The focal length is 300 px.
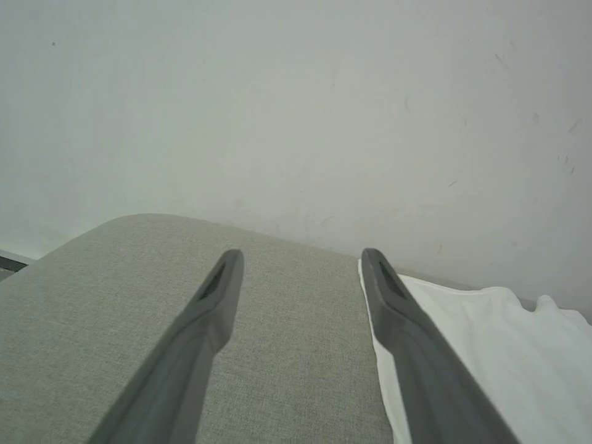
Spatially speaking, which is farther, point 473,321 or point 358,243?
point 358,243

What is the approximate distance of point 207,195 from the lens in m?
0.633

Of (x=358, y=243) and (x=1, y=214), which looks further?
(x=1, y=214)

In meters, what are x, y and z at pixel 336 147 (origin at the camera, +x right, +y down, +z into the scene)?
(0.071, -0.133, 0.537)

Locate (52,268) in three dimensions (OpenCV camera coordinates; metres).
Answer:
(-0.263, 0.050, 0.337)

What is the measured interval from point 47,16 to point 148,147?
0.924 feet

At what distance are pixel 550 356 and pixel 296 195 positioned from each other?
0.440 meters

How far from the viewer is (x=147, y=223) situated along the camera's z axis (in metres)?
0.465

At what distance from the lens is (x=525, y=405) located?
0.244 metres

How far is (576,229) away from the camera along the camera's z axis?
0.510 metres

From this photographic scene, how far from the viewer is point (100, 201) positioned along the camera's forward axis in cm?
69.5

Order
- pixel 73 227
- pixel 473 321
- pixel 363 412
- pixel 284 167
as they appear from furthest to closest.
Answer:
pixel 73 227 → pixel 284 167 → pixel 473 321 → pixel 363 412

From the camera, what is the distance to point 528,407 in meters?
0.242

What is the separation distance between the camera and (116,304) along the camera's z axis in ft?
0.976

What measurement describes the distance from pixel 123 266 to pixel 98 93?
41.3 cm

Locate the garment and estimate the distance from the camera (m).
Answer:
(513, 345), 0.305 m

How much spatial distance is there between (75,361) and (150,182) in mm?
472

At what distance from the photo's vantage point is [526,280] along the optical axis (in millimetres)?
570
